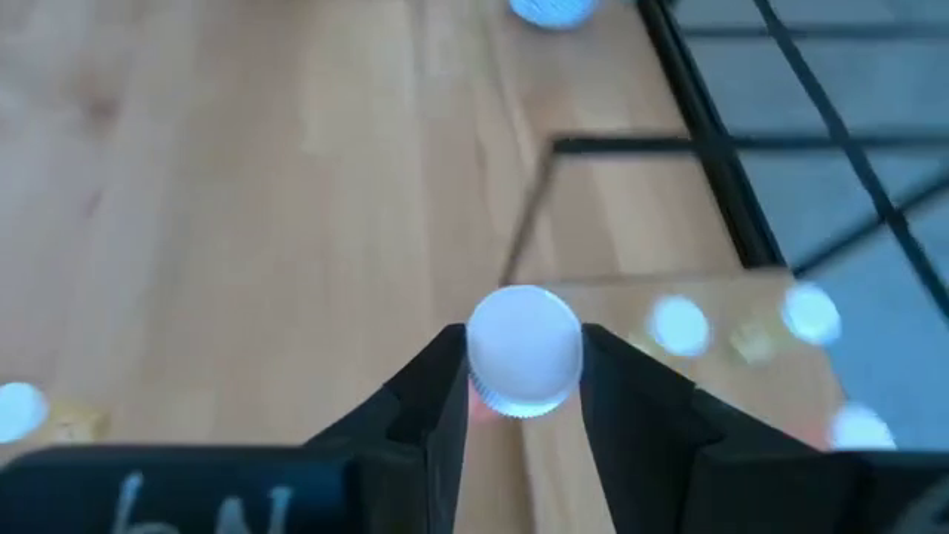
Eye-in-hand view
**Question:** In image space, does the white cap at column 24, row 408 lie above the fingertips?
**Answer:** No

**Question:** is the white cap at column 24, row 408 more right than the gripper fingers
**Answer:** No

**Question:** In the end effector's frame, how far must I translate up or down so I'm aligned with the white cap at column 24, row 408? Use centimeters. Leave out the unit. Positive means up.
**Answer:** -8.6

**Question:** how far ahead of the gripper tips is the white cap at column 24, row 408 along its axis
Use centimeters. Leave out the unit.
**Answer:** 9.0

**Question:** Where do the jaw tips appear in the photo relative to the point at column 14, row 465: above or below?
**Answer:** Above

